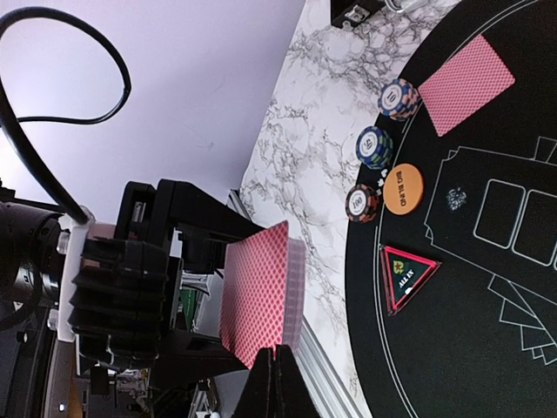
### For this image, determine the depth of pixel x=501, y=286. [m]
0.165

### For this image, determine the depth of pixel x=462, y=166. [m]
0.212

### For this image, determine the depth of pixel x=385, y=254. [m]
0.272

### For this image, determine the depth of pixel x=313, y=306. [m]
0.372

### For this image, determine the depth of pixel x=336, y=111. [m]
0.392

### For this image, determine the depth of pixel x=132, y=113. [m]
0.592

